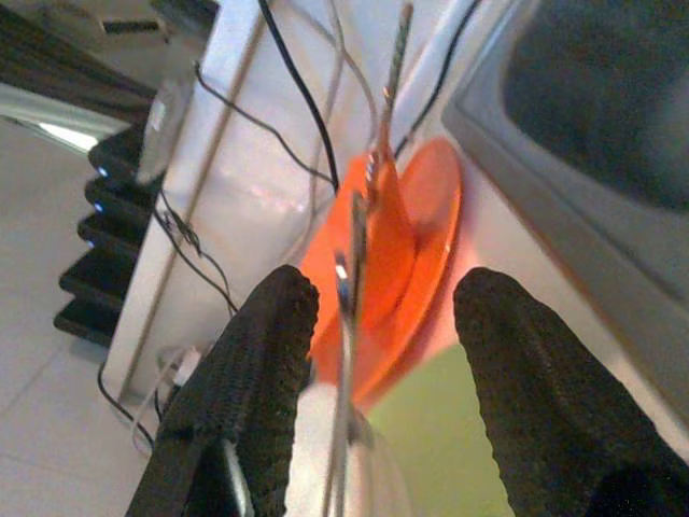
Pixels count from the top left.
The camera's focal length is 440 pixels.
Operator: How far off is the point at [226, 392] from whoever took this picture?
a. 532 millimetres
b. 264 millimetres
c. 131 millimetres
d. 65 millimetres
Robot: d.
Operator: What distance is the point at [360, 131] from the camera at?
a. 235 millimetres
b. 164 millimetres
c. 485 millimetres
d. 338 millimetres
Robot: c.
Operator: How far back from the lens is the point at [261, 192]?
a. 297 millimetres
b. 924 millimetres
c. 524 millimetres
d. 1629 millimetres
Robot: c.
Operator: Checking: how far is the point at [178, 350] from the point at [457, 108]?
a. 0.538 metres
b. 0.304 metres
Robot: a.
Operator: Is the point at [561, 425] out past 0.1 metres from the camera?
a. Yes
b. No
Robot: b.
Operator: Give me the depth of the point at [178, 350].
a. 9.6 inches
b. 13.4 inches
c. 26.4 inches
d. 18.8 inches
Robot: c.
